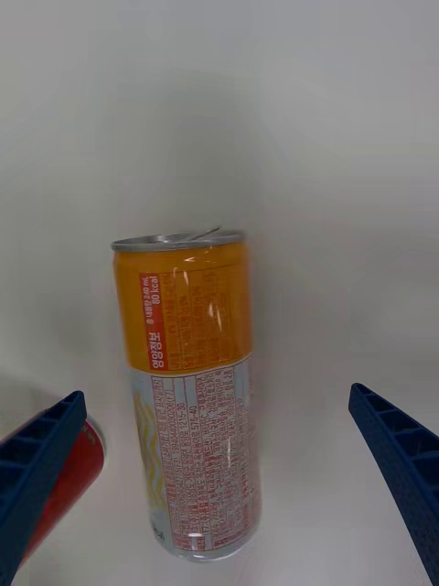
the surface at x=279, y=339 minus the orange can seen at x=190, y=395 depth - 3.7 cm
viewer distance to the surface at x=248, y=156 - 15.0 cm
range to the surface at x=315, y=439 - 17.1 cm
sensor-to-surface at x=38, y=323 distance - 20.7 cm
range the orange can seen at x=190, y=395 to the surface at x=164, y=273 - 4.5 cm
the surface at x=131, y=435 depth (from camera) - 20.5 cm
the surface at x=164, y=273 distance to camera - 11.7 cm
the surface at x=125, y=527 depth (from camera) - 22.5 cm
